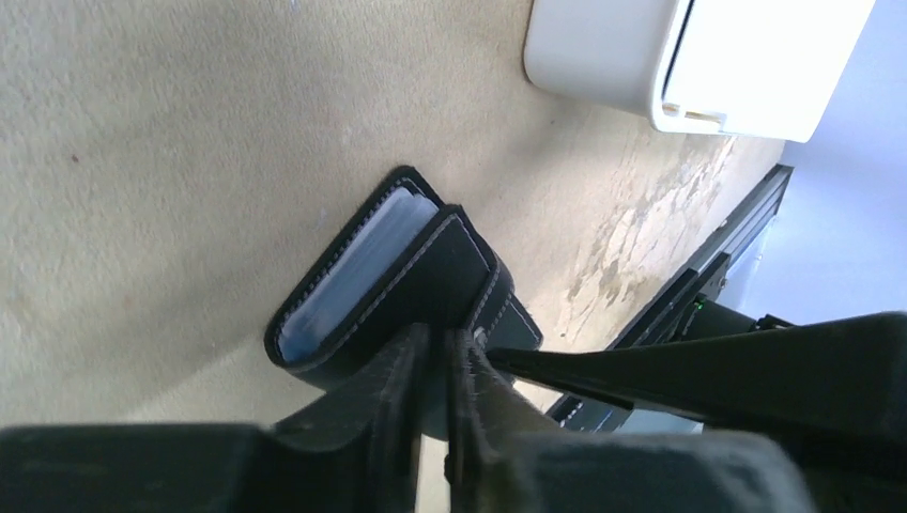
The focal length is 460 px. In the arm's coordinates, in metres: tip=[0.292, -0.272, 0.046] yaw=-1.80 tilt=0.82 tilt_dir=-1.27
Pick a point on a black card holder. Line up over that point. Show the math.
Black card holder: pixel (442, 288)
Where the gripper would land: (375, 292)
Error right in the picture ≈ 0.007 m
Error up in the picture ≈ 0.012 m
Picture right, in the arm's axes = (cos(yaw), sin(yaw)) = (cos(-1.80), sin(-1.80)) = (-0.227, -0.974)
Picture up, in the arm's axes = (-sin(yaw), cos(yaw)) = (0.974, -0.227)
Move = error right × picture right + error up × picture up = 0.007 × (-0.227, -0.974) + 0.012 × (0.974, -0.227) = (0.010, -0.010) m
Goal = tip + move = (0.292, -0.272) + (0.010, -0.010) = (0.302, -0.282) m
Distance to move = √(0.010² + (-0.010)²) = 0.014 m
Lined up before moving (within 0.02 m)? 0.014 < 0.02, so yes
